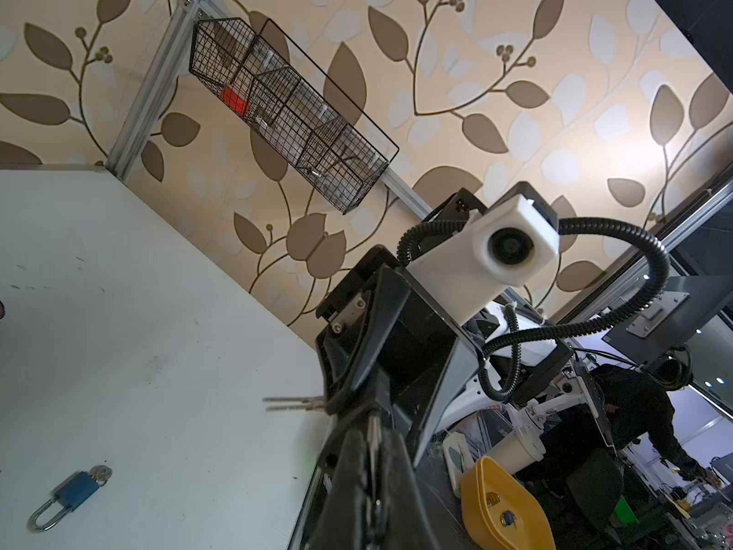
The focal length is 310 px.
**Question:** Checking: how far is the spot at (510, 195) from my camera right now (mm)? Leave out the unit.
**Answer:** 152

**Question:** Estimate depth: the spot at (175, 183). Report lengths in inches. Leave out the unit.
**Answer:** 30.5

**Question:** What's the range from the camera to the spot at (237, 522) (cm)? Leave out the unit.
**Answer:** 39.8

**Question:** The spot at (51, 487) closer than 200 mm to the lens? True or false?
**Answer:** False

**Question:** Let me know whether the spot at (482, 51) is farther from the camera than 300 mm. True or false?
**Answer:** True

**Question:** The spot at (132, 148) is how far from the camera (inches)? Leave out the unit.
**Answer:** 29.1

